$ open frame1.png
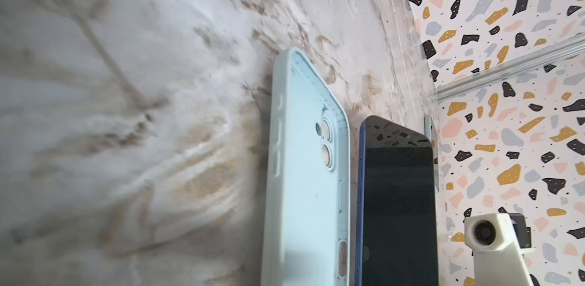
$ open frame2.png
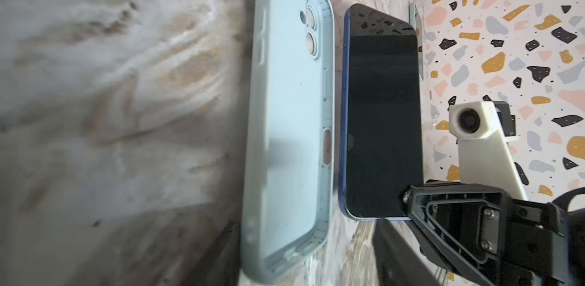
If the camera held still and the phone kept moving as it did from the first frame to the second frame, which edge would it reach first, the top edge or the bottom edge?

the top edge

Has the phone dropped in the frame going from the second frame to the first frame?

yes

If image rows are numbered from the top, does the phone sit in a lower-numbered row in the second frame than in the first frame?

yes

